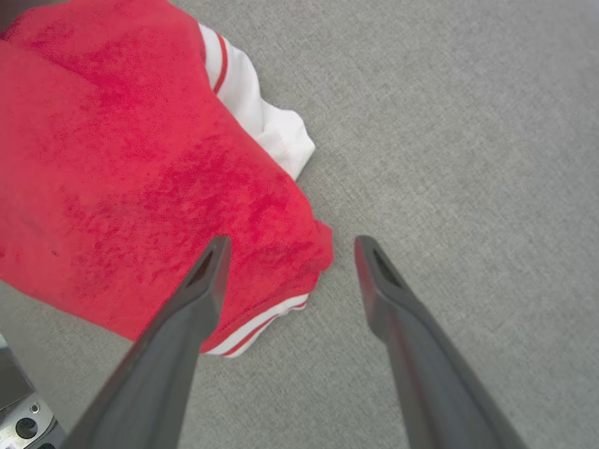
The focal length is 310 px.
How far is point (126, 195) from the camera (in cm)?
13.6
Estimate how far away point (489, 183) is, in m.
0.190
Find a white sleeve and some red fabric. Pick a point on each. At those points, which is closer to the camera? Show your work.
White sleeve: pixel (272, 125), depth ≈ 17.3 cm
Red fabric: pixel (79, 164), depth ≈ 13.9 cm
Compare the depths: 13.9 < 17.3
Answer: red fabric
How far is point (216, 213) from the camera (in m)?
0.142
